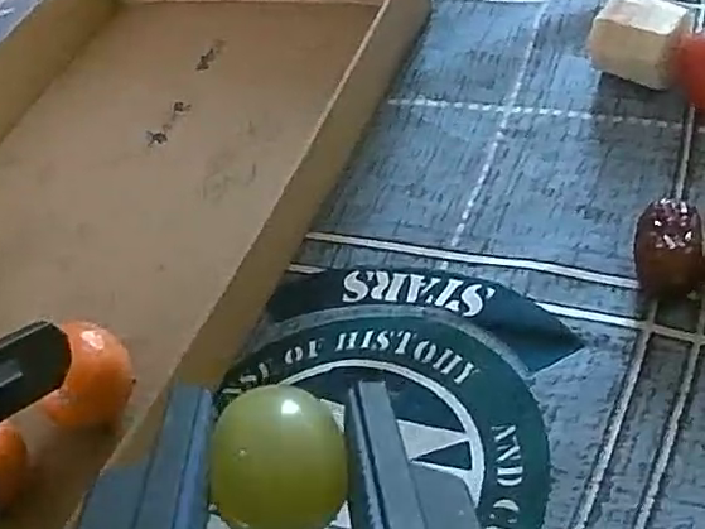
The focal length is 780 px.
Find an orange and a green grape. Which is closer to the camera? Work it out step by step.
Orange: at (95, 388), depth ≈ 22.3 cm
Green grape: at (278, 445), depth ≈ 10.7 cm
Compare the depths: 10.7 < 22.3
Closer to the camera: green grape
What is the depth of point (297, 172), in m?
0.242
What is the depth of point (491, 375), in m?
0.209
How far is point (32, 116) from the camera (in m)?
0.380
